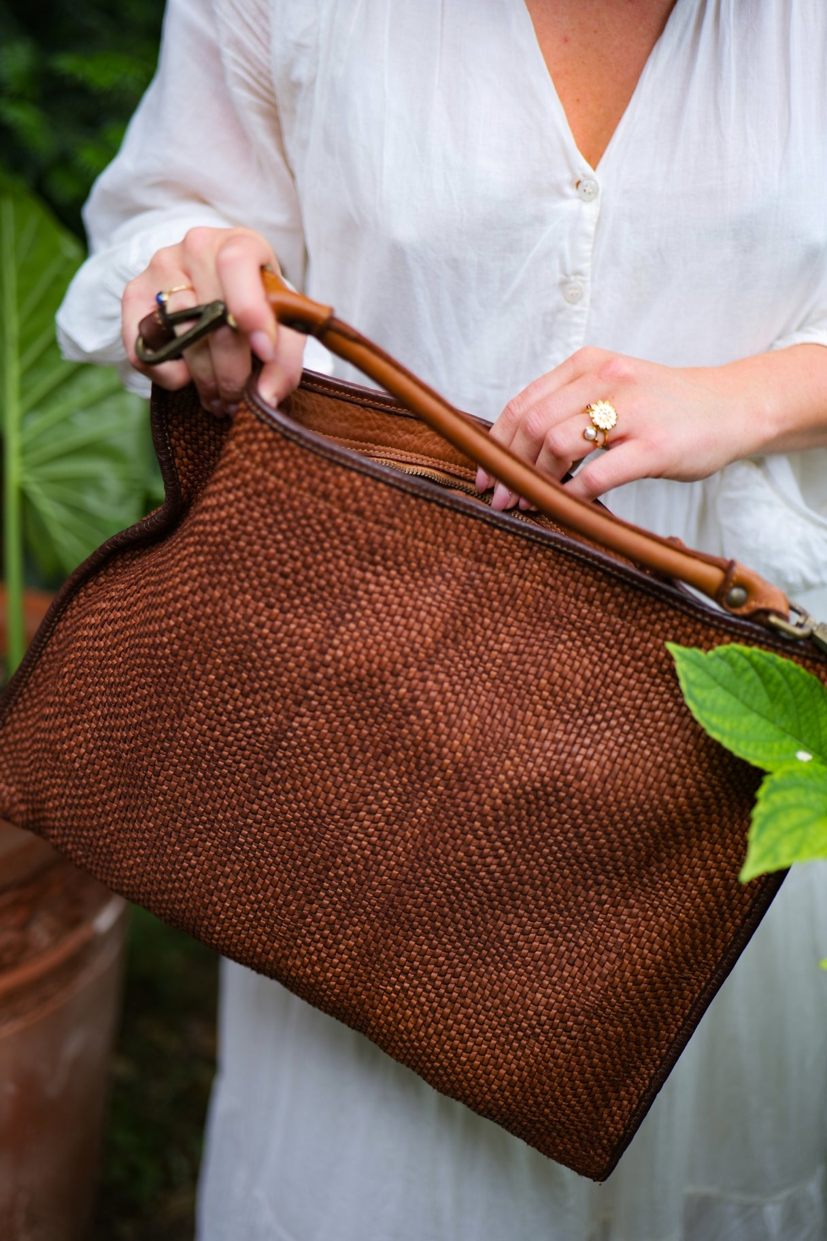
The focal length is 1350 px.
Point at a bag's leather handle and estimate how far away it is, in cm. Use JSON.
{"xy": [489, 453], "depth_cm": 67.4}
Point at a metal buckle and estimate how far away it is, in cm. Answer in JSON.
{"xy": [189, 337], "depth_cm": 67.7}
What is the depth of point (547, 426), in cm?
73.7
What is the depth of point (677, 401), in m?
0.755
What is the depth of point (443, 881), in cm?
72.2
